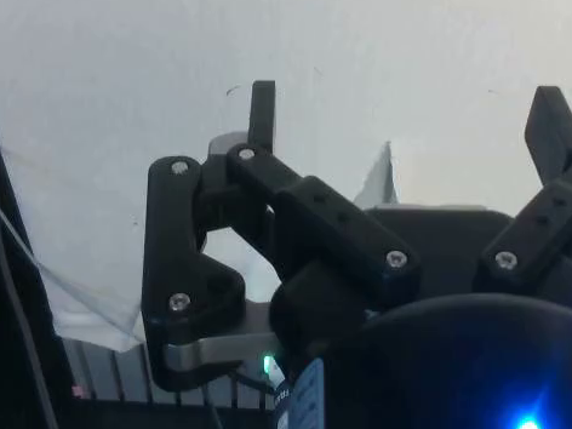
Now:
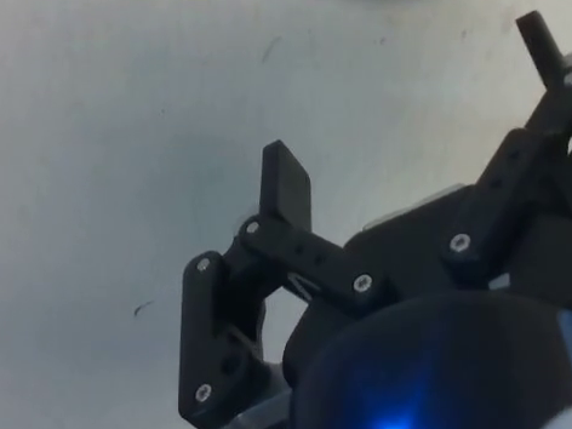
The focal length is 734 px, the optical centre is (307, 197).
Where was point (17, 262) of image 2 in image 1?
[160, 52]
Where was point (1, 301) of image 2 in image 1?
[146, 78]
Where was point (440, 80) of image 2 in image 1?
out of view
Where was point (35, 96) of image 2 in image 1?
out of view
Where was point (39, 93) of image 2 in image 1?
out of view
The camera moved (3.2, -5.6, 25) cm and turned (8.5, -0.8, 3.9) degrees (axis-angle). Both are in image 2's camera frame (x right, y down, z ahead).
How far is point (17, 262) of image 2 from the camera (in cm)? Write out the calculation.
In image 1: (160, 52)
Lens distortion: small
Corrected for the turn = (160, 52) rotated by (-8.5, 0.8, -3.9) degrees = (167, 173)
Parallax in x = 167 - 17 = 150 px
Pixels from centre = 167 - 307 = -140 px
Depth = (focal length * move right - pixels from centre * move ahead) / parallax = (734 * 3.2 - (-140) * 25) / 150 = (2348.8 - (-3500)) / 150 = 5848.8 / 150 = 39.0 cm
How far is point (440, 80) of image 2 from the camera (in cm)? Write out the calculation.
In image 1: out of view, so can't triangulate
Depth ≈ 32.5 cm
